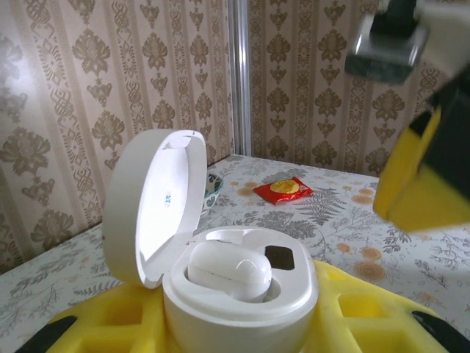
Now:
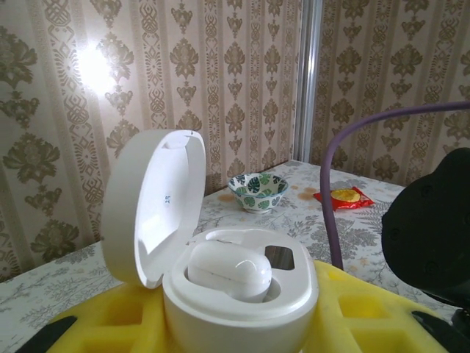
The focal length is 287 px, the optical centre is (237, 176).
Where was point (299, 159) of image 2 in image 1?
[241, 152]
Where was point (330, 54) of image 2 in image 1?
[260, 43]
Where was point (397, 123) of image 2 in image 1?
[331, 109]
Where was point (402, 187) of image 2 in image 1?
[341, 172]
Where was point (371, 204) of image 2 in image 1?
[311, 192]
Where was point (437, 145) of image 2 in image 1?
[368, 127]
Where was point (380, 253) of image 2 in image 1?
[318, 244]
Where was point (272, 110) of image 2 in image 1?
[205, 104]
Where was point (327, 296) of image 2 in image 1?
on the gripper
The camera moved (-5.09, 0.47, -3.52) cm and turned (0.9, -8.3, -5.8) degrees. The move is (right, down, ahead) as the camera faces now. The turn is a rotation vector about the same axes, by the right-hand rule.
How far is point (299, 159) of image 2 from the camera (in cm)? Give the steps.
Same point in image 1: (241, 152)
Lens distortion: small
Corrected for the turn = (241, 152) rotated by (-0.9, 8.3, 5.8) degrees = (285, 159)
Disparity in x = 285 − 299 = -14 px
Pixels from centre = 285 − 237 = 48 px
Depth = (focal length × move right − pixels from centre × move ahead) / disparity = (287 × (-5.09) − 48 × (-3.52)) / (-14) = (-1460.83 − (-168.96)) / (-14) = -1291.87 / (-14) = 92.3 cm
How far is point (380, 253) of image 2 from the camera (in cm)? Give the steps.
Same point in image 1: (318, 244)
Lens distortion: small
Corrected for the turn = (318, 244) rotated by (-0.9, 8.3, 5.8) degrees = (357, 263)
Disparity in x = 357 − 380 = -23 px
Pixels from centre = 357 − 237 = 120 px
Depth = (focal length × move right − pixels from centre × move ahead) / disparity = (287 × (-5.09) − 120 × (-3.52)) / (-23) = (-1460.83 − (-422.4)) / (-23) = -1038.43 / (-23) = 45.1 cm
